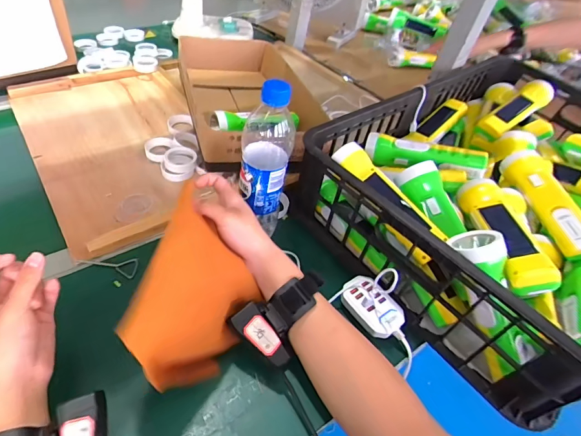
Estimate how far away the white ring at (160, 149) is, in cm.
64.7
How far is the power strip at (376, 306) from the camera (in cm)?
45.1
